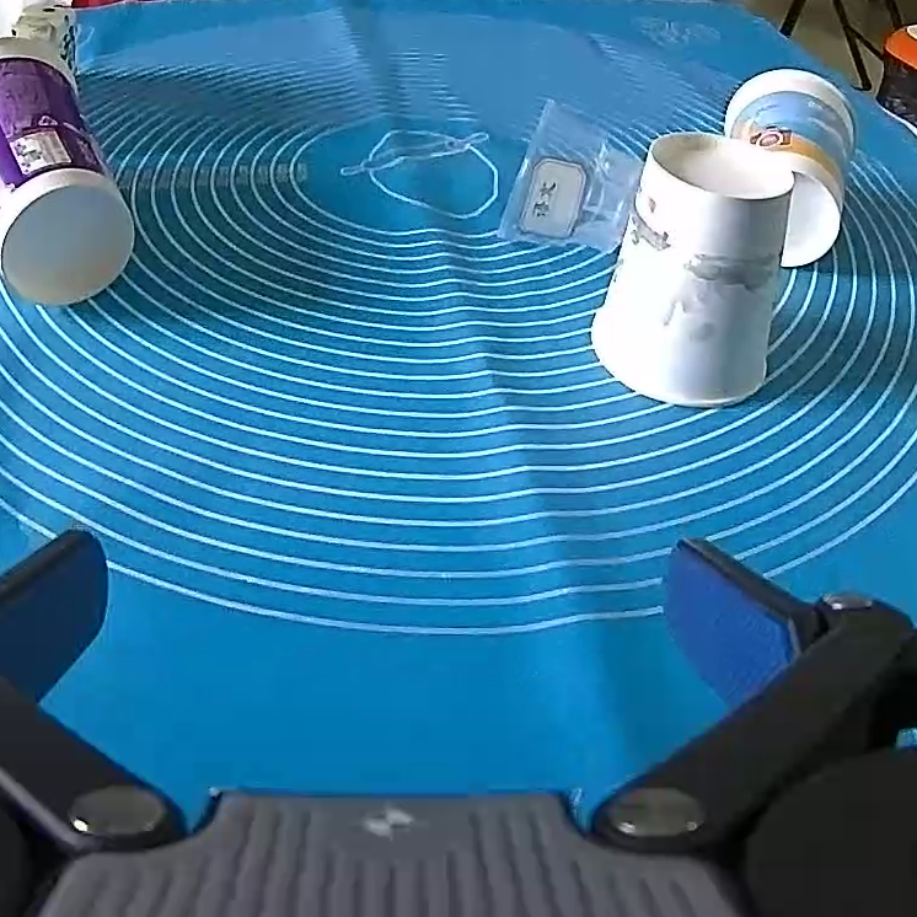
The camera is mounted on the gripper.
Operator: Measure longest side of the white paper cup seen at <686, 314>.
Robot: 9.1 cm
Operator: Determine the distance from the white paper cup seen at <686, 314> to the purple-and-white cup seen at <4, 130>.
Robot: 25.5 cm
